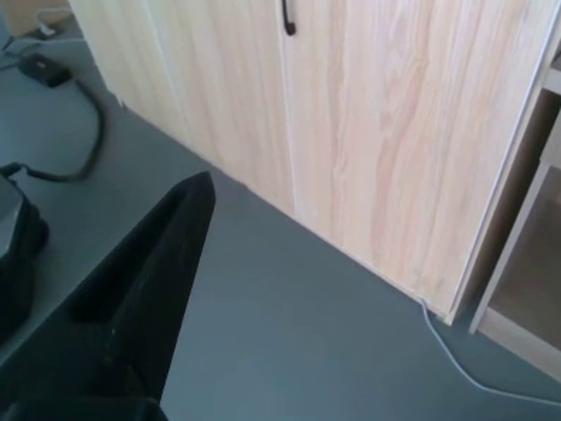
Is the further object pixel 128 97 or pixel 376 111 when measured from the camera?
pixel 128 97

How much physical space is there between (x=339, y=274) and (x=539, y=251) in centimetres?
46.8

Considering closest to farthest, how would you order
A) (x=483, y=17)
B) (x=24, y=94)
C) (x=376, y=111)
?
1. (x=483, y=17)
2. (x=376, y=111)
3. (x=24, y=94)

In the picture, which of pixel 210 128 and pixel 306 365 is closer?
pixel 306 365

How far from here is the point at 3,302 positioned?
104.6cm

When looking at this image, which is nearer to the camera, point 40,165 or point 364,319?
point 364,319

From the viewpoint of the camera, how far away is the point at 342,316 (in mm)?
1060

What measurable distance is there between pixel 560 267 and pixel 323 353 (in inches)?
22.16

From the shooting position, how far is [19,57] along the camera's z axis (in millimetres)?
1716

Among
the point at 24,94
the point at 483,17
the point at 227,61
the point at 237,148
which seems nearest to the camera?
the point at 483,17

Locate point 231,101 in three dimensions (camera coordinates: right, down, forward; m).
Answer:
(-0.102, -0.239, 1.043)

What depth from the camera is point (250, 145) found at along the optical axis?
1099mm

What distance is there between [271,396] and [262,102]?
0.60 meters

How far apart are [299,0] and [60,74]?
1.14 m

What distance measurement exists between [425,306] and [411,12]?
676 millimetres

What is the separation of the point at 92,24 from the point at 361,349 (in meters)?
1.05

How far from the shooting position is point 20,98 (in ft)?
5.24

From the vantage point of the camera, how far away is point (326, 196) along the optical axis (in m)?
1.01

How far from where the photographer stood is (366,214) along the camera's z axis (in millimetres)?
954

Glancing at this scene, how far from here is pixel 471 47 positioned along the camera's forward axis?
0.58m

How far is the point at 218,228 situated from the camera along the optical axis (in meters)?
1.22

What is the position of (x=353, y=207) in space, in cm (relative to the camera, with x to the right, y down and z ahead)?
(15.6, -0.6, 97.1)

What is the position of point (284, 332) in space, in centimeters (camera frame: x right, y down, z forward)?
(1.2, 26.9, 105.0)
